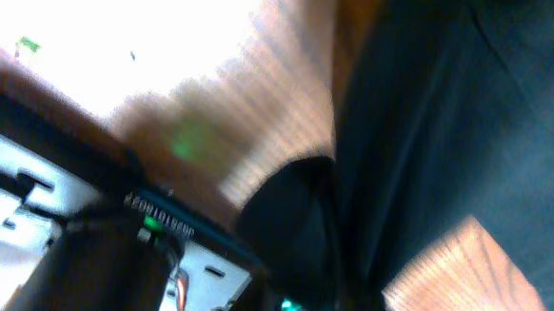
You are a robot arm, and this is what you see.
Q: teleop check: sideways distance from claw to the black fabric at (472, 134)?
a. 4 inches to the right
b. 4 inches to the left
A: a. 4 inches to the right
Q: Along the approach axis, how far is the black fabric at (472, 134) ahead of the jaws?
a. 2 inches
b. 4 inches
A: b. 4 inches
